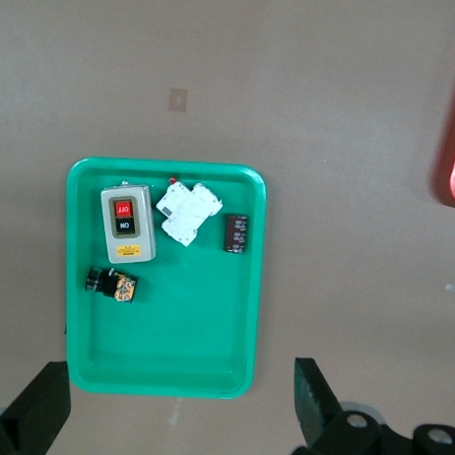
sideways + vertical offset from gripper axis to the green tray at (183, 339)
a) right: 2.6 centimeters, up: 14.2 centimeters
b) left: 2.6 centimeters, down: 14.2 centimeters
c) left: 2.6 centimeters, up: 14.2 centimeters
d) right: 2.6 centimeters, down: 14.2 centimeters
b) left: 2.6 centimeters, down: 14.2 centimeters
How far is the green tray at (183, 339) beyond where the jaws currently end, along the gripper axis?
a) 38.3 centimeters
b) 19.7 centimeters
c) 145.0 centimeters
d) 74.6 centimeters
a) 38.3 centimeters
